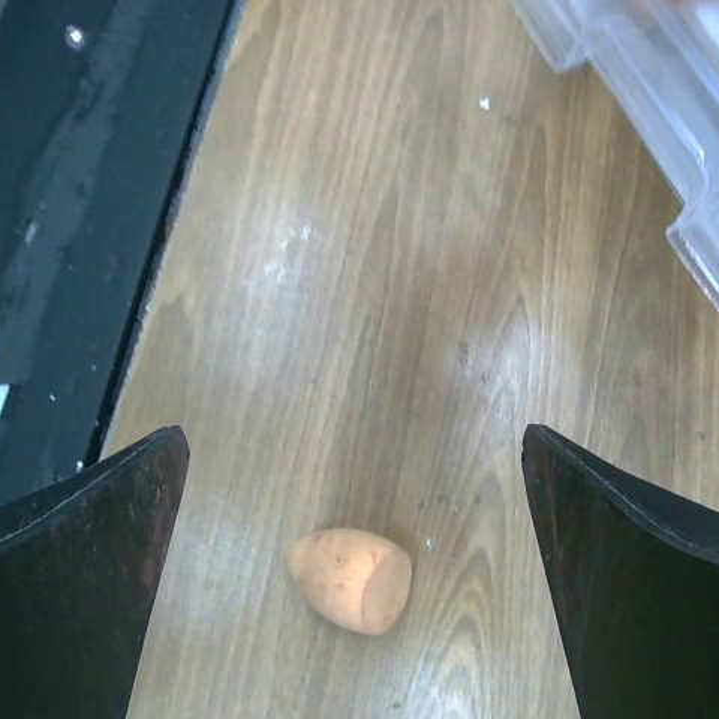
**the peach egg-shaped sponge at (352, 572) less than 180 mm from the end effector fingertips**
yes

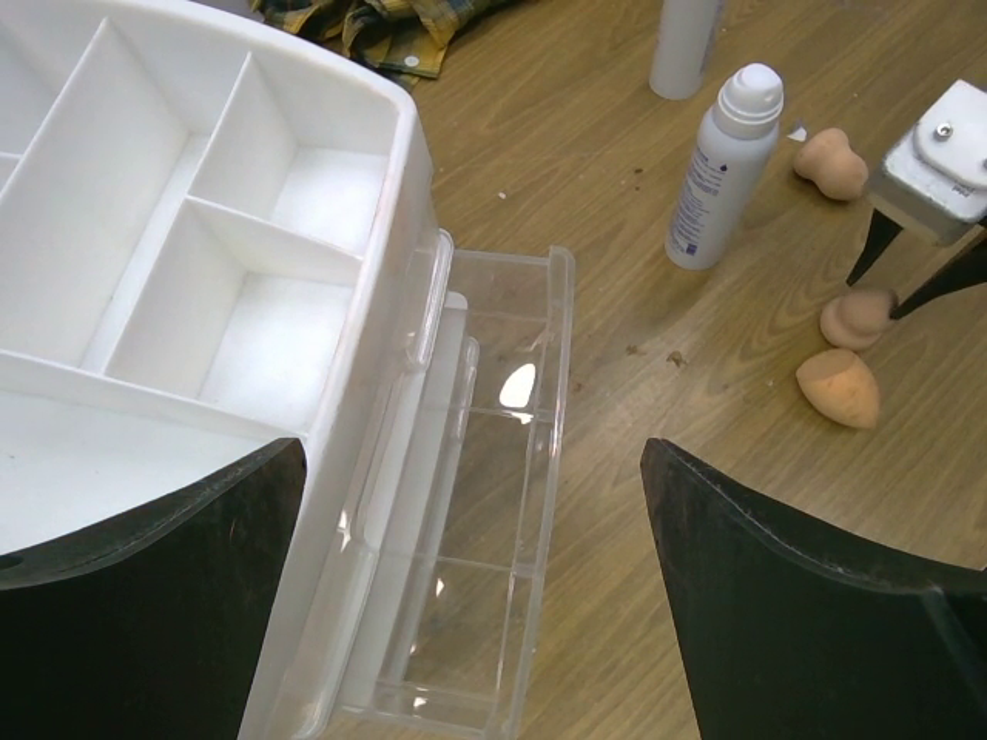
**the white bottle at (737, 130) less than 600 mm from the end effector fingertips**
yes

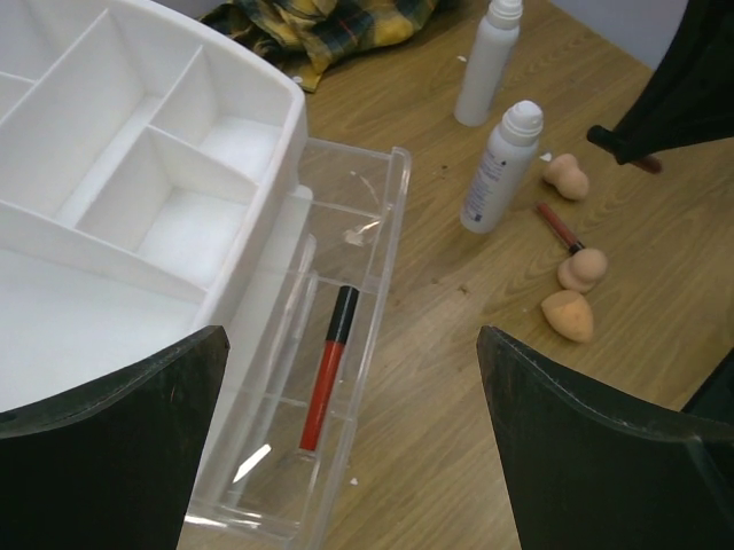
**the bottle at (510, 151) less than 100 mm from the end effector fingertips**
no

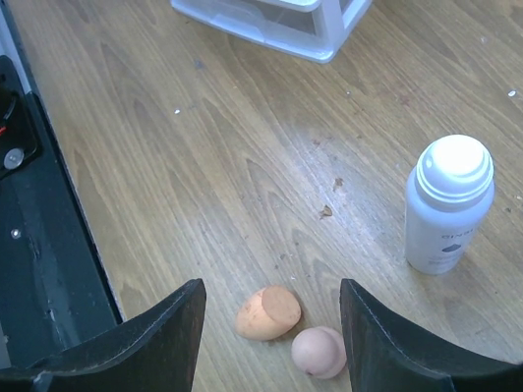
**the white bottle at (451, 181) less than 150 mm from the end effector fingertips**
yes

